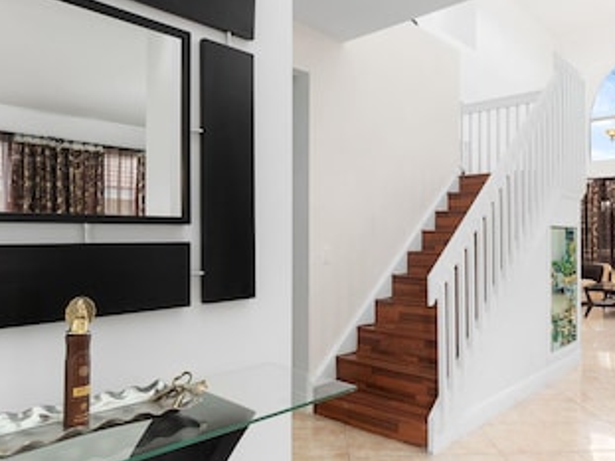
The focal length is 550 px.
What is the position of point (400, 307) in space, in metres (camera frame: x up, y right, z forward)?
(-0.61, 0.75, 4.30)

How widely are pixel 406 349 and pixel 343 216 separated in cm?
121

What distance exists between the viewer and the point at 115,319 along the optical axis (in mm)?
1642

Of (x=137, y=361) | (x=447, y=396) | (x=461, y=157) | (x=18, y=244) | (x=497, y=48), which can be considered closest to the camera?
(x=18, y=244)

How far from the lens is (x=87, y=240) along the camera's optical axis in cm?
158

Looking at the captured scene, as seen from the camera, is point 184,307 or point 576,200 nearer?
point 184,307

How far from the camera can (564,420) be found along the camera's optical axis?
11.8 ft

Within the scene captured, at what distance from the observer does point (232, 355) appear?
1945 millimetres

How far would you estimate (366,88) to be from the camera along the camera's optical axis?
15.6ft

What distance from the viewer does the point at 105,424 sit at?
125 centimetres

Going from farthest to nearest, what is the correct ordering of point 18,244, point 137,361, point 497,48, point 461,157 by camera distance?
point 497,48
point 461,157
point 137,361
point 18,244

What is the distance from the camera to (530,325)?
4272mm

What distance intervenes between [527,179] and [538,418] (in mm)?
1781

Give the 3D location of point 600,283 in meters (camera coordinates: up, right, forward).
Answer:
(-0.85, 4.64, 8.27)

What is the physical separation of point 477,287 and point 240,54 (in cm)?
238

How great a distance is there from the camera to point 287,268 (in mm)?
2166

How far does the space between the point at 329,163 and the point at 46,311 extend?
3101 mm

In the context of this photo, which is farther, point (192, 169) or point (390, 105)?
point (390, 105)

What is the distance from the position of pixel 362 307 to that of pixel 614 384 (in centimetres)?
221

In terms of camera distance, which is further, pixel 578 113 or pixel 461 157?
pixel 461 157

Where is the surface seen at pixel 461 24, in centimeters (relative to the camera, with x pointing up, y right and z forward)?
(260, 197, 677)

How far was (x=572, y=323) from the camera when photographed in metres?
5.01

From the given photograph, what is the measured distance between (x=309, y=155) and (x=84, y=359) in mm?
3075
